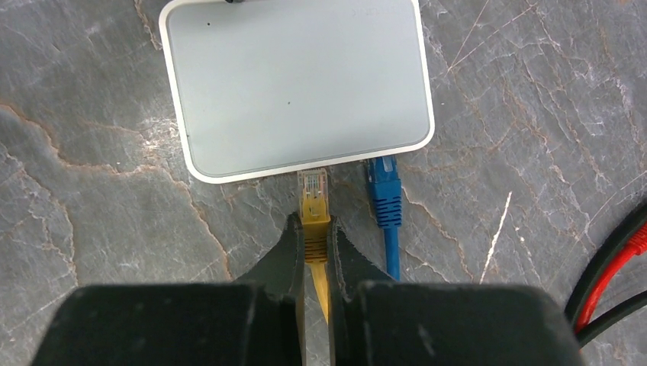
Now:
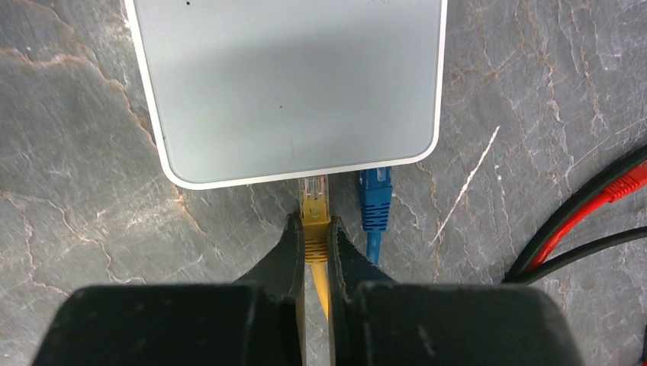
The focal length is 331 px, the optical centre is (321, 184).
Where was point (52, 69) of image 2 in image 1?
[133, 177]
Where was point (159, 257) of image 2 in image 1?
hidden
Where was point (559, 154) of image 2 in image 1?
[573, 212]
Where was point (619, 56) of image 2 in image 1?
[602, 123]
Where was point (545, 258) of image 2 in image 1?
[589, 319]
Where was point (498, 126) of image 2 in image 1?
[510, 192]
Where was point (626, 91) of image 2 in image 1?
[618, 151]
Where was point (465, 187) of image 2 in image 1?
[492, 250]
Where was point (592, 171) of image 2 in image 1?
[610, 225]
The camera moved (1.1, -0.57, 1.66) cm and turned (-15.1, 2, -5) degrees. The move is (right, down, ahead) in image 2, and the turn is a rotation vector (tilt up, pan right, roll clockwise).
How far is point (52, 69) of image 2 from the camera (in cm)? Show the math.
Match in image 1: (133, 177)
Lens distortion: small
Without the rotation = (133, 177) rotated by (15.1, -2, 5) degrees = (113, 68)
Parallax in x = 113 - 52 = 61 px
Pixels from centre = 113 - 321 = -208 px
Depth = (focal length · move right - pixels from centre · move ahead) / parallax = (331 · 1.1 - (-208) · 1.66) / 61 = (364.1 - (-345.28)) / 61 = 709.38 / 61 = 11.6 cm
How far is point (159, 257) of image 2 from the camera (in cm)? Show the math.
Match in image 1: hidden, so can't triangulate
Depth ≈ 14.4 cm
